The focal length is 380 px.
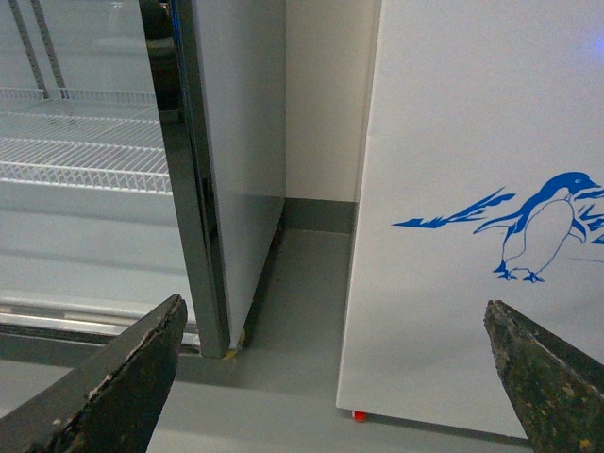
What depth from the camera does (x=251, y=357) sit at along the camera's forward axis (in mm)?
694

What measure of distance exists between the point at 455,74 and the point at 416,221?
13.6 cm

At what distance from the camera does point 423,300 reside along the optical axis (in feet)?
1.362

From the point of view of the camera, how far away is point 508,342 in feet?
0.293

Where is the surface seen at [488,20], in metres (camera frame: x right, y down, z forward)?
(0.134, -0.152, 0.268)

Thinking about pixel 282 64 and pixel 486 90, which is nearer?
pixel 486 90

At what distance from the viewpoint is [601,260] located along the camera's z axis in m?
0.355

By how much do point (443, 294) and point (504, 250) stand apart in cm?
7.8

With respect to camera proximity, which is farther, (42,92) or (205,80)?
(42,92)

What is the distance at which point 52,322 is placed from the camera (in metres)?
0.598

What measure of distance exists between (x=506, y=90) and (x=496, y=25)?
0.155ft

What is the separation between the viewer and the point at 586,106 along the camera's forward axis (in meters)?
0.287

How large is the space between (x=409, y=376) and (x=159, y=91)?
44.2cm

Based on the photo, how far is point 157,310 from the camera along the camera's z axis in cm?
9.1

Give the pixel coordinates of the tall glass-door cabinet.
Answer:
[237, 142]

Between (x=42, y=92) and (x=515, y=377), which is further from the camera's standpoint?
(x=42, y=92)

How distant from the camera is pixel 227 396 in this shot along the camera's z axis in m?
0.627

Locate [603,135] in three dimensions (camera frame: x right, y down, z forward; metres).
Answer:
(0.240, -0.077, 0.296)
